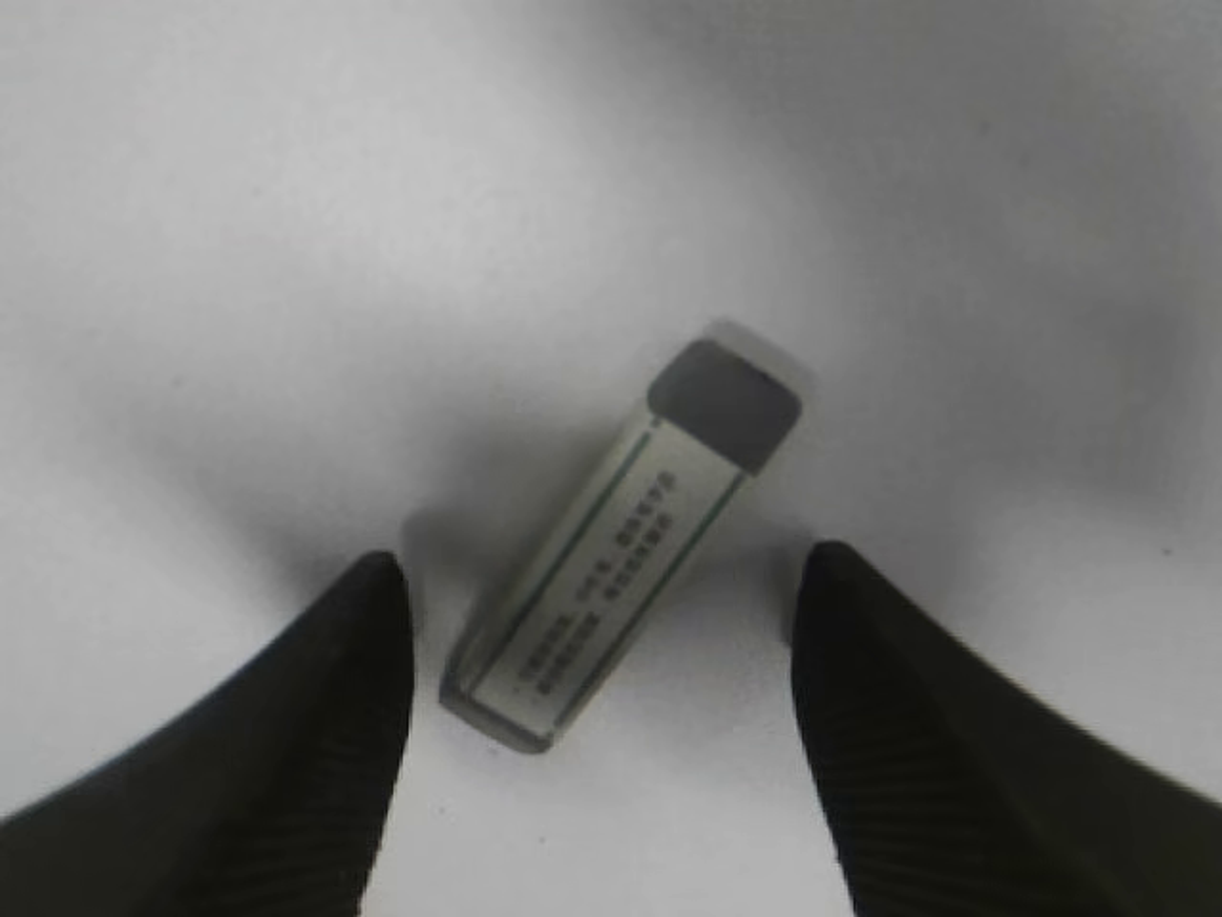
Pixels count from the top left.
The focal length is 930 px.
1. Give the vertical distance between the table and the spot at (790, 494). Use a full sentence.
Measured up from the table, the spot at (790, 494) is at 0.0 inches.
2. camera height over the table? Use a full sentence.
The lens's height over the table is 4.4 inches.
